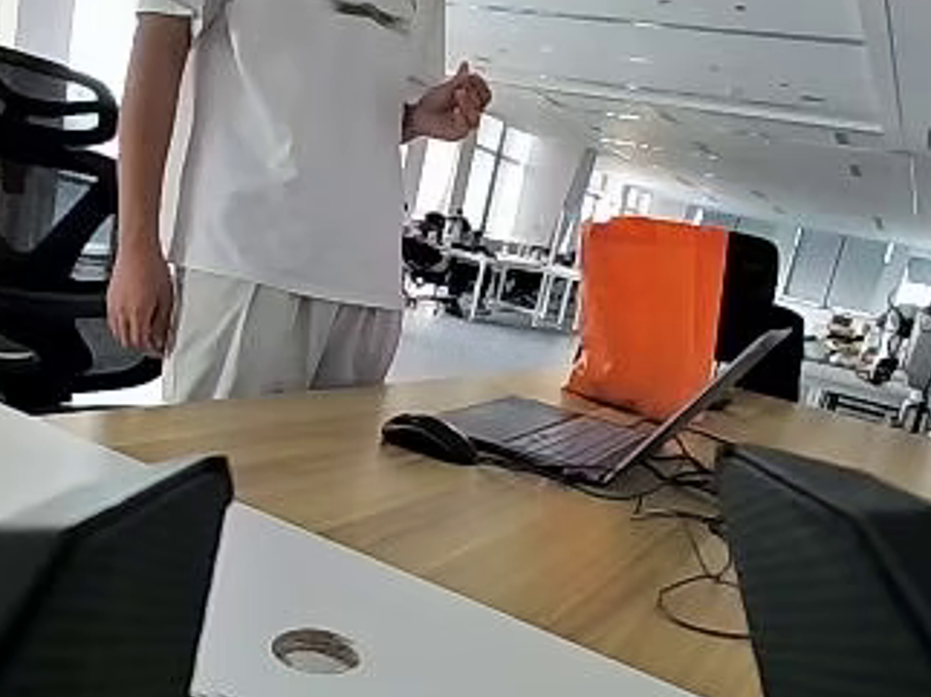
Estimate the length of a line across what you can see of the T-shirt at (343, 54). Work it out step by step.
True size: about 31.4 cm
Edge pixels: (194, 28), (441, 72)
Apparent size = sqrt((441 - 194)^2 + (72 - 28)^2) = 251 px
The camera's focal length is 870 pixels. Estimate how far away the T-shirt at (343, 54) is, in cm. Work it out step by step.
Depth = focal length * true size / apparent size = 870 * 31.4 / 251 = 108.8 cm
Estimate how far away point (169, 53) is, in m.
0.96
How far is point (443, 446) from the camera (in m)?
0.89
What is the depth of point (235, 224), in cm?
102.0
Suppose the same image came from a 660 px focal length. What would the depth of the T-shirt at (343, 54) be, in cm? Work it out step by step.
Depth = focal length * true size / apparent size = 660 * 31.4 / 251 = 82.6 cm
